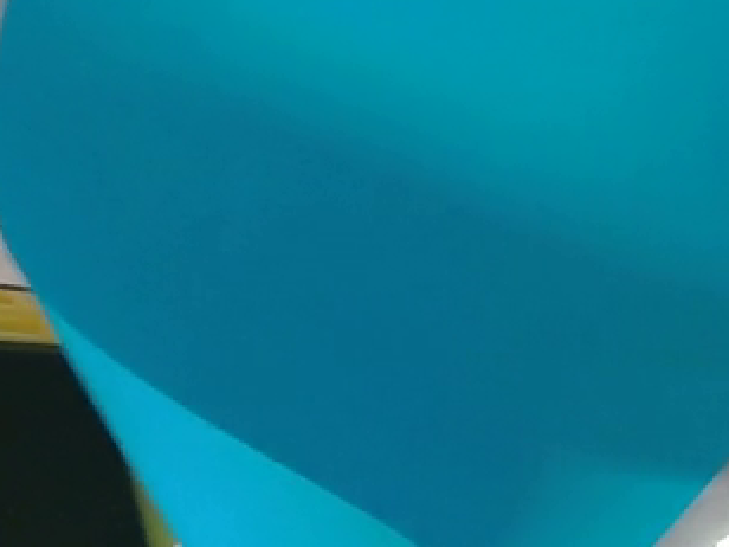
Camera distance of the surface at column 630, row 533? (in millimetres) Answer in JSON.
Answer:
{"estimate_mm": 122}
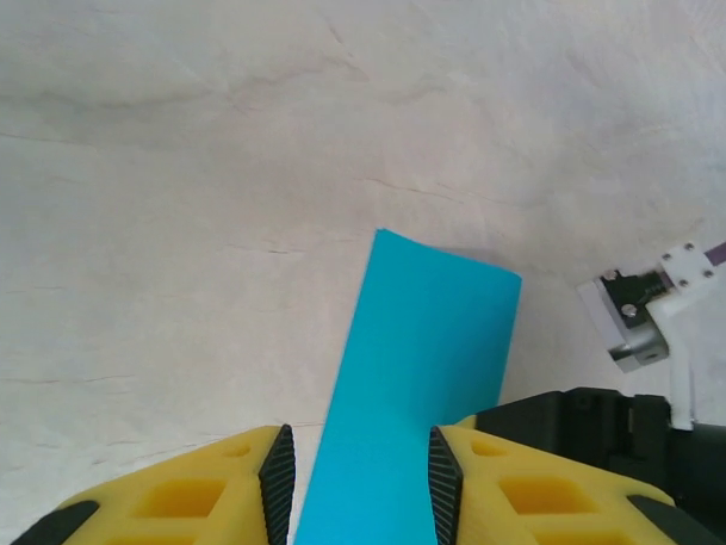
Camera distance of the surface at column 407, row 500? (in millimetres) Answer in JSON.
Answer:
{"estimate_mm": 237}
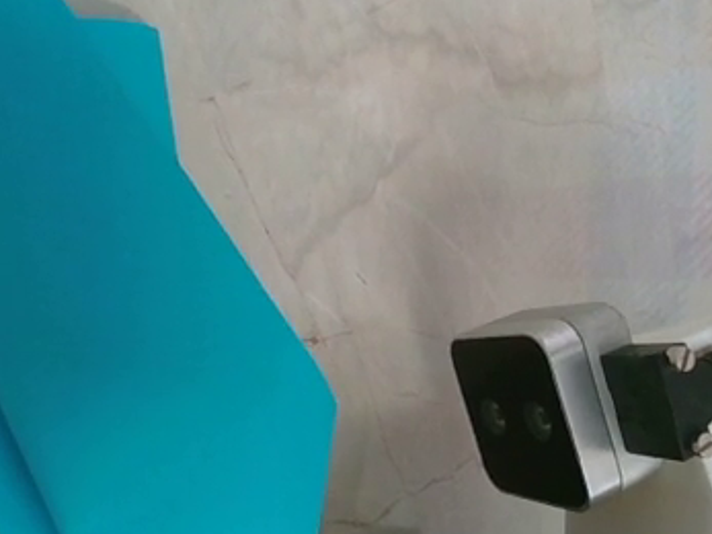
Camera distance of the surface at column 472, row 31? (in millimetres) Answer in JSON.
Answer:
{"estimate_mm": 250}
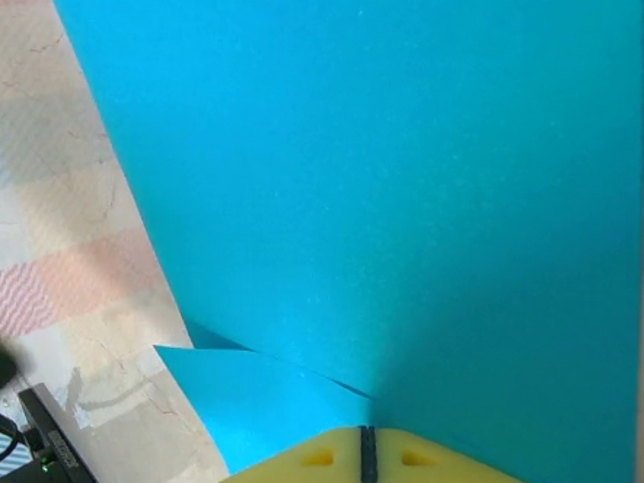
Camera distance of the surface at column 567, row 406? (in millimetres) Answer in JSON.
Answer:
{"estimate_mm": 61}
